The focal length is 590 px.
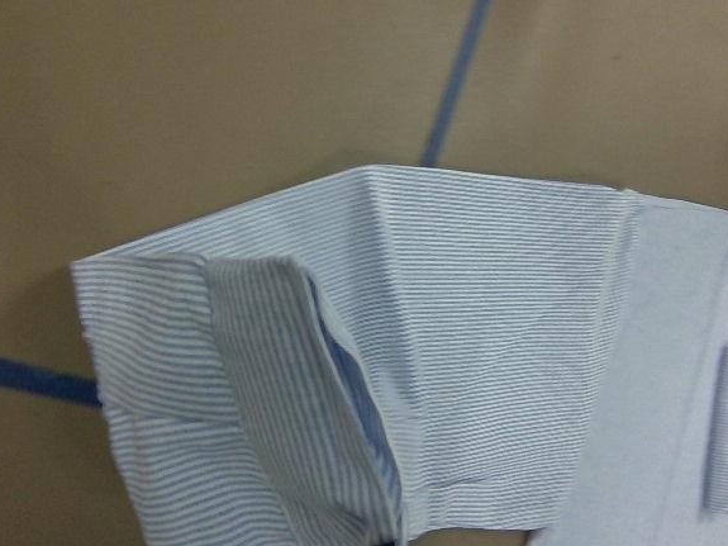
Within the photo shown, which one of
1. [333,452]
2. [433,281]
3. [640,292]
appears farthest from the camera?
[640,292]

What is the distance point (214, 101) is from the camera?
0.279 m

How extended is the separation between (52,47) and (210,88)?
68mm

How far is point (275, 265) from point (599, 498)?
0.312 m

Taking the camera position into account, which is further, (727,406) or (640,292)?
(727,406)

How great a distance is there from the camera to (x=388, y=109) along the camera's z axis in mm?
329

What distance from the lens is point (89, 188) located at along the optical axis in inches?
9.82

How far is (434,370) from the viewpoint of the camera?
0.313m

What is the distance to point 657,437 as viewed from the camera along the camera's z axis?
431 millimetres

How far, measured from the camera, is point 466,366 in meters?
0.325

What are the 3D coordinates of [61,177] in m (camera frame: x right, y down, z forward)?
(-0.126, -0.040, 0.244)

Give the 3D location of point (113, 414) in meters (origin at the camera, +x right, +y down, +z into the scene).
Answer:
(-0.098, 0.055, 0.229)

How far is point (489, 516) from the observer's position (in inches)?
13.32

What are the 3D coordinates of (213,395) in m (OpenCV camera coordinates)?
(-0.056, 0.046, 0.220)

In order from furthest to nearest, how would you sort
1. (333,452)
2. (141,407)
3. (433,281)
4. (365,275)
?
(433,281)
(365,275)
(141,407)
(333,452)

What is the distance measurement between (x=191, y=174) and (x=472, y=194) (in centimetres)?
15.8

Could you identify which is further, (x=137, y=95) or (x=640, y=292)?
(x=640, y=292)

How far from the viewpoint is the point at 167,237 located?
0.260 meters

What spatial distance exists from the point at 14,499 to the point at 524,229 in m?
0.291

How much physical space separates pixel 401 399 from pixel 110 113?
0.630 feet

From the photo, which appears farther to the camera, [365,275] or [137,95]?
[365,275]

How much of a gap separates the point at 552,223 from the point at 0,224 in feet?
0.968

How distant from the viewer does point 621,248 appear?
0.401 meters
